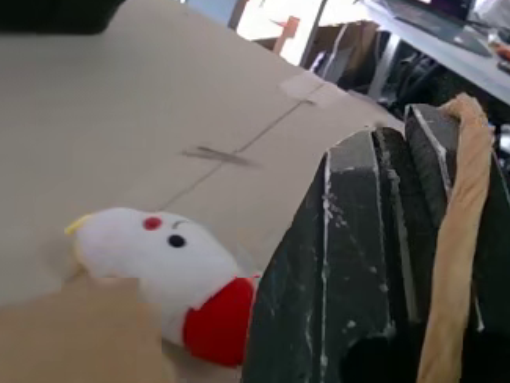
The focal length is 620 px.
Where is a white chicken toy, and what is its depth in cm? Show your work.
Pixel: (189, 278)
Edge pixels: (149, 301), (208, 232)
Apparent span = sqrt((208 - 149)^2 + (301 - 232)^2) = 91 px
Physical span: about 4.2 cm
Depth = focal length * physical span / apparent span = 620 * 4.2 / 91 = 28.6 cm
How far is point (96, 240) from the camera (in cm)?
28.6
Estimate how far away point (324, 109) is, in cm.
66.3
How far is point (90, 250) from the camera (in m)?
0.287
